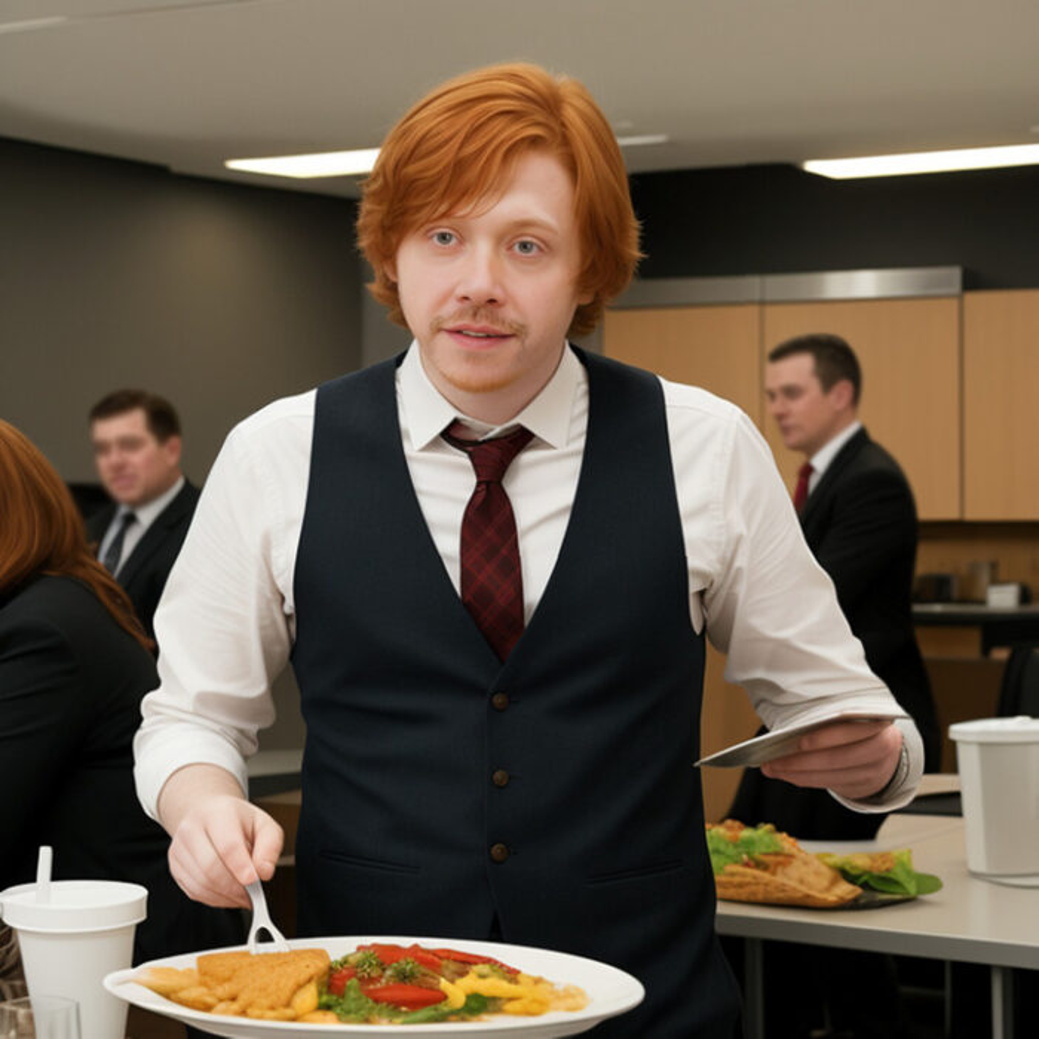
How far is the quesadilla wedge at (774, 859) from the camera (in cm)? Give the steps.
Endpoints: (713, 874), (861, 889)
Actual size ≈ 22.2 cm
Apparent size = √((861 - 713)² + (889 - 874)²) = 149 px
Focal length ≈ 1740 px
Depth = focal length · actual size / apparent size = 1740 · 22.2 / 149 = 259.2 cm
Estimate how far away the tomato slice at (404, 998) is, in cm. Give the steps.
Endpoints: (362, 989), (444, 1000)
Actual size ≈ 6.0 cm
Apparent size = √((444 - 362)² + (1000 - 989)²) = 83 px
Depth = focal length · actual size / apparent size = 1740 · 6.0 / 83 = 125.8 cm
